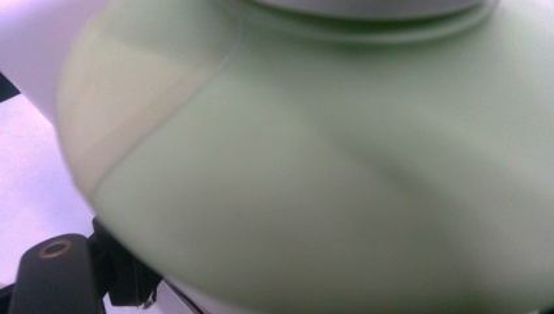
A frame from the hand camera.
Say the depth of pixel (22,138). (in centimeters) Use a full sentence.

Measured from the camera, pixel (22,138) is 30.5 cm away.

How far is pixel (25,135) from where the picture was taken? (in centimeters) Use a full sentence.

The depth of pixel (25,135) is 30.8 cm.

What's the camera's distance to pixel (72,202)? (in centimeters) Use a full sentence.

The image puts pixel (72,202) at a depth of 26.0 cm.

